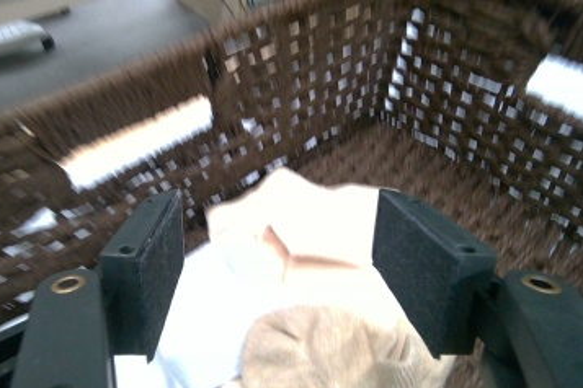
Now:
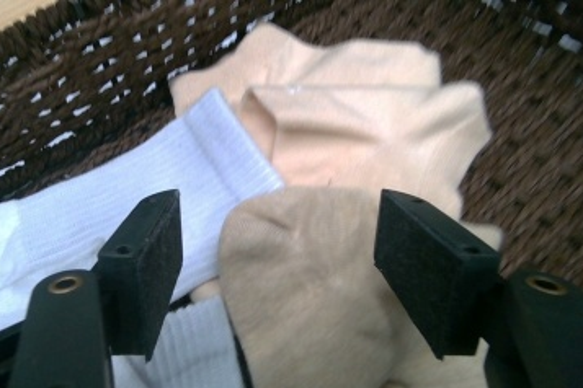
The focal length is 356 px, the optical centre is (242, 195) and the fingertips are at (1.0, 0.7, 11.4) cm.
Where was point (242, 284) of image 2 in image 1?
[260, 384]
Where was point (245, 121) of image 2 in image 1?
[264, 249]
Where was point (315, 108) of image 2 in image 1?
[320, 240]
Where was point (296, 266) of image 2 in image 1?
[303, 371]
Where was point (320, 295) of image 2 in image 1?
out of view
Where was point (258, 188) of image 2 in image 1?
[274, 305]
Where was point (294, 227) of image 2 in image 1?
[302, 338]
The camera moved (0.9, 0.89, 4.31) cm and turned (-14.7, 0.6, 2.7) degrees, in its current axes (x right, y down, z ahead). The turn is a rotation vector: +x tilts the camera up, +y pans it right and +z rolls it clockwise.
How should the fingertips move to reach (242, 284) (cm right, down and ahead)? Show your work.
Match in image 1: (260, 384)
Lens distortion: small
Without the rotation = (260, 384) rotated by (14.7, -0.6, -2.7) degrees = (261, 278)
Disparity in x = 261 - 242 = 19 px
Pixels from centre = 261 - 242 = 19 px
Depth = (focal length * move right - pixels from centre * move ahead) / disparity = (356 * 0.9 - 19 * 4.31) / 19 = (320.4 - 81.89) / 19 = 238.51 / 19 = 12.6 cm
Right of the camera = (x - centre x) * depth / focal length = (242 - 242) * 12.6 / 356 = 0.0 cm
Down from the camera = (y - centre y) * depth / focal length = (284 - 195) * 12.6 / 356 = 3.1 cm
Offset = (right, down, depth) - fingertips = (0.0, 3.1, 12.6) - (1.0, 0.7, 11.4) = (-1.0, 2.4, 1.2) cm
Is that point where the fingertips would close? no
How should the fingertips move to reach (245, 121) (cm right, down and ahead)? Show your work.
Match in image 1: (264, 249)
Lens distortion: small
Without the rotation = (264, 249) rotated by (14.7, -0.6, -2.7) degrees = (260, 156)
Disparity in y = 156 - 121 = 35 px
Pixels from centre = 156 - 195 = -39 px
Depth = (focal length * move down - pixels from centre * move ahead) / disparity = (356 * 0.89 - (-39) * 4.31) / 35 = (316.84 - (-168.09)) / 35 = 484.93 / 35 = 13.9 cm
Right of the camera = (x - centre x) * depth / focal length = (245 - 242) * 13.9 / 356 = 0.1 cm
Down from the camera = (y - centre y) * depth / focal length = (121 - 195) * 13.9 / 356 = -2.9 cm
Offset = (right, down, depth) - fingertips = (0.1, -2.9, 13.9) - (1.0, 0.7, 11.4) = (-0.9, -3.6, 2.5) cm
Is that point where the fingertips would close? no
